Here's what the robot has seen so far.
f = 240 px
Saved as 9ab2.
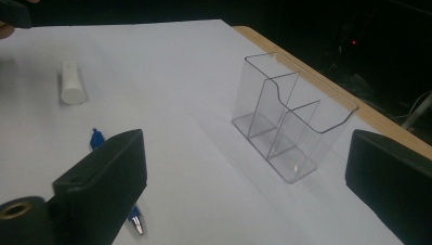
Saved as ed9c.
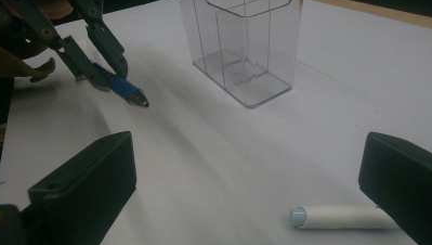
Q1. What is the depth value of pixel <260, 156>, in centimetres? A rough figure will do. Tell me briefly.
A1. Along the camera's viewing axis, pixel <260, 156> is 18 cm out.

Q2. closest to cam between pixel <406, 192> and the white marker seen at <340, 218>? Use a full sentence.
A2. Measured from the camera, the closer of pixel <406, 192> and the white marker seen at <340, 218> is pixel <406, 192>.

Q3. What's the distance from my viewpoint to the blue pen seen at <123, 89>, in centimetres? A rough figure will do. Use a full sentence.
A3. Along the camera's viewing axis, the blue pen seen at <123, 89> is 15 cm out.

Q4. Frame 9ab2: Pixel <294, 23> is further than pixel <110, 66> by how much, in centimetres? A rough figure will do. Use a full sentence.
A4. Compared with pixel <110, 66>, pixel <294, 23> is farther from the lens by 107 cm.

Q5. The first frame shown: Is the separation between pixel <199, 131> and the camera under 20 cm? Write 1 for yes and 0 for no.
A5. 0

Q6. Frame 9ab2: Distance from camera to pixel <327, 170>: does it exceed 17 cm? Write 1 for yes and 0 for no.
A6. 1

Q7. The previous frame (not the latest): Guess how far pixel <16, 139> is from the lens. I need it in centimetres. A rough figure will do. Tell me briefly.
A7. The z-distance from the camera to pixel <16, 139> is 27 cm.

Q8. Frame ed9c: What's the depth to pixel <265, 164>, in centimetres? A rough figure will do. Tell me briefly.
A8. The depth of pixel <265, 164> is 18 cm.

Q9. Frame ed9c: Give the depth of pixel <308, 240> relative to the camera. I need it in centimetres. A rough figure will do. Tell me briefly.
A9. Pixel <308, 240> lies at roughly 14 cm from the camera.

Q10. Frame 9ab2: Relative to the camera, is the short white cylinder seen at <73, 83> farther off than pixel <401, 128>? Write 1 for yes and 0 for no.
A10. 0

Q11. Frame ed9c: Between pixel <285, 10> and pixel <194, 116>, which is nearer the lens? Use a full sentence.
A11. Pixel <194, 116> and pixel <285, 10> differ in depth, and the closer of them is pixel <285, 10>.

